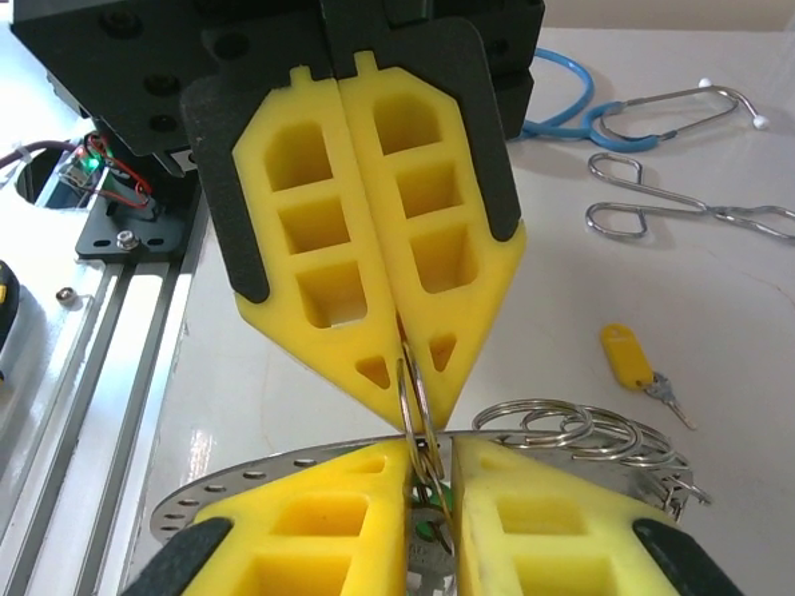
Give me the range from the camera to the yellow-headed key at (625, 354). Roughly is fine. Spell it out. -> thirty-two centimetres
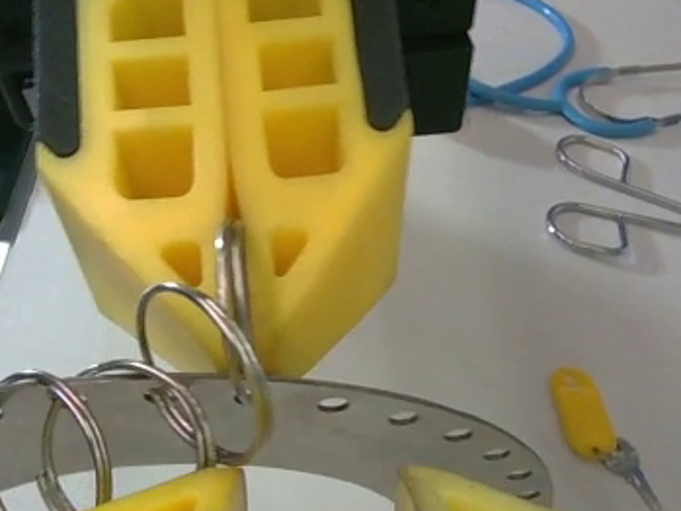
Give me the range from the camera to the yellow-headed key at (584, 412). Roughly is fine. Spell it out. -> thirty-five centimetres
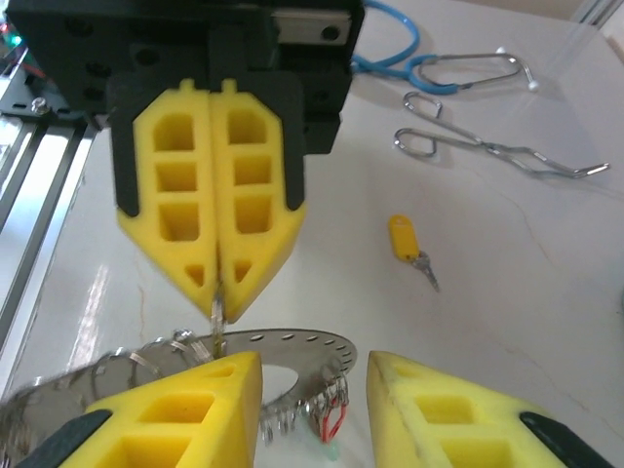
Give me the range from the camera to the yellow-headed key at (406, 240). Roughly is fine. Spell it out. -> thirty-three centimetres
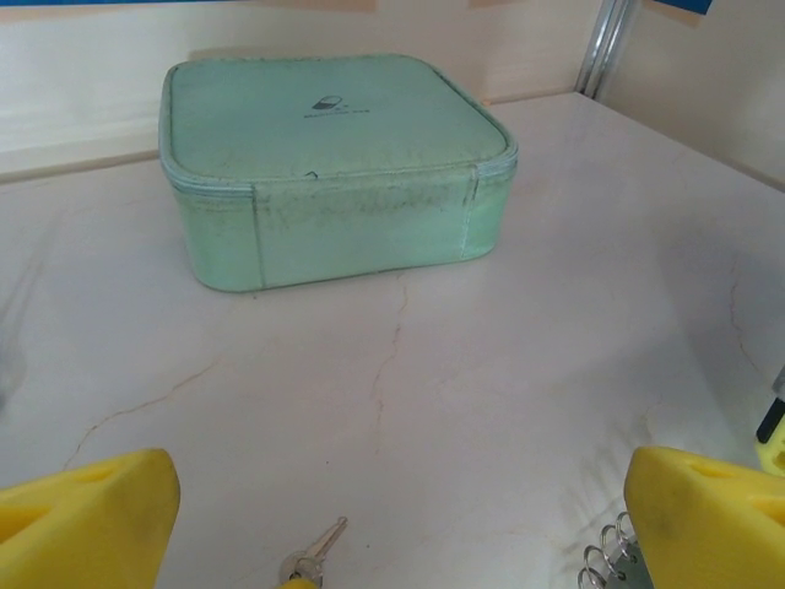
Give me the range from the camera to the small silver key at (313, 563). Roughly is fine. Spell it out. -> twenty-two centimetres
